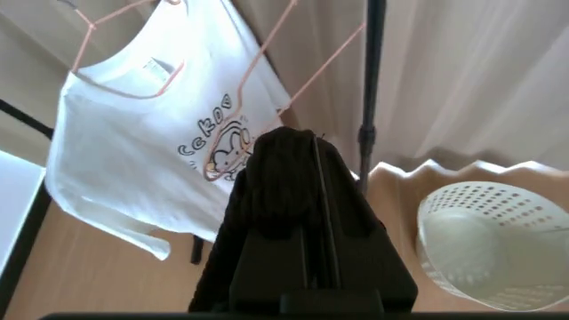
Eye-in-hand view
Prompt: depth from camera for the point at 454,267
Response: 44.3 inches

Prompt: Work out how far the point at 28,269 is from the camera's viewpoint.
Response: 61.9 inches

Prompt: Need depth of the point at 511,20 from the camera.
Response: 22.7 inches

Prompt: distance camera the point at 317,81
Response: 32.4 inches

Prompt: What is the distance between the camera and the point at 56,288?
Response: 58.5 inches

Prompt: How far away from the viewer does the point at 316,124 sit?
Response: 39.5 inches

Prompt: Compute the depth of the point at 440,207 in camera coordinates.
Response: 45.2 inches

